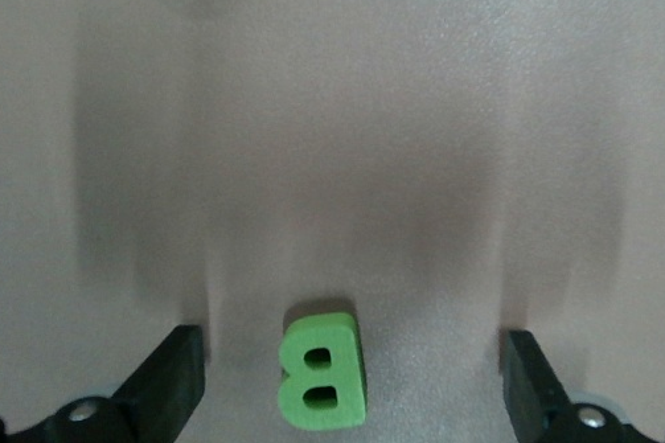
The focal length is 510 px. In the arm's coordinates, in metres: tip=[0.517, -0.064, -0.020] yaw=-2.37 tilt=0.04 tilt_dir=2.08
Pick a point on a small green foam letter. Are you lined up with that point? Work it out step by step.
Small green foam letter: at (323, 389)
Where the gripper would land: (355, 354)
Offset right in the image ≈ -0.008 m
Offset up in the image ≈ -0.003 m
Image right, in the arm's axes = (cos(yaw), sin(yaw)) = (cos(-2.37), sin(-2.37)) = (-0.717, -0.697)
Image up, in the arm's axes = (-sin(yaw), cos(yaw)) = (0.697, -0.717)
Move = offset right × image right + offset up × image up = -0.008 × (-0.717, -0.697) + (-0.003) × (0.697, -0.717) = (0.004, 0.008) m
Target = tip + move = (0.517, -0.064) + (0.004, 0.008) = (0.521, -0.056) m
Distance to move = √(0.004² + 0.008²) = 0.009 m
Lined up (within 0.02 m)? 0.009 < 0.02, so yes
